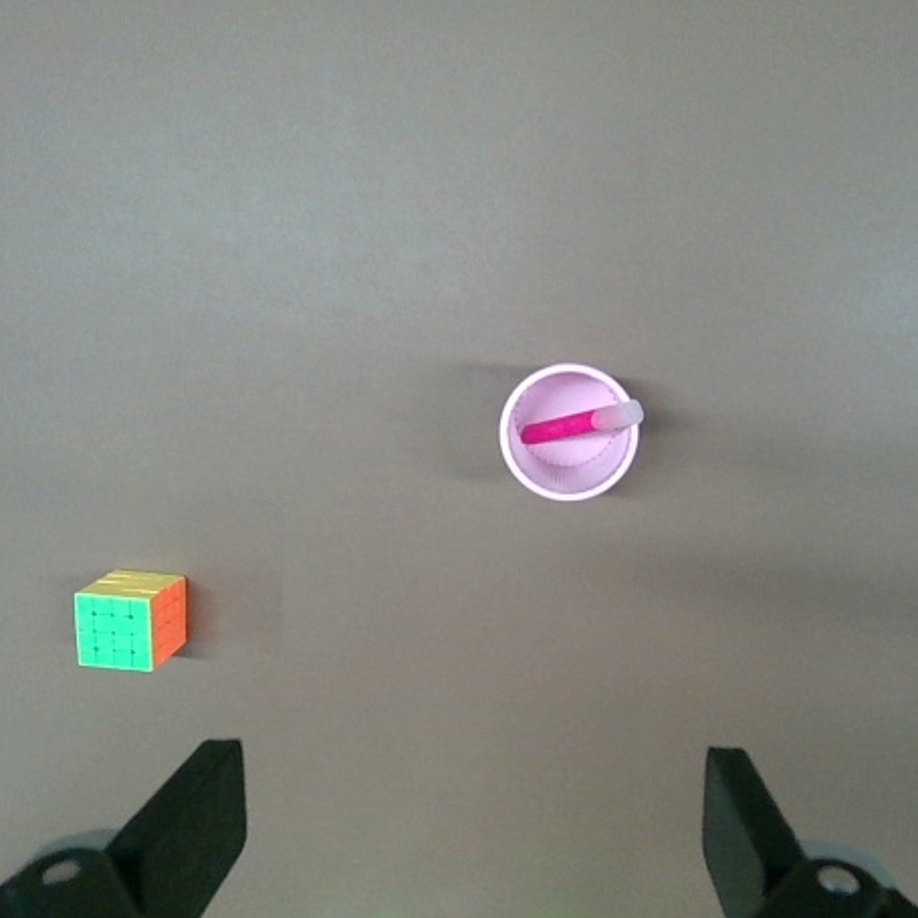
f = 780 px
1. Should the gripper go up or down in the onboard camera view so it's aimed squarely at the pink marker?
up
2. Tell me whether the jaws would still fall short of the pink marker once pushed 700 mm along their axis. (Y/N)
N
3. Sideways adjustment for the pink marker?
74 mm right
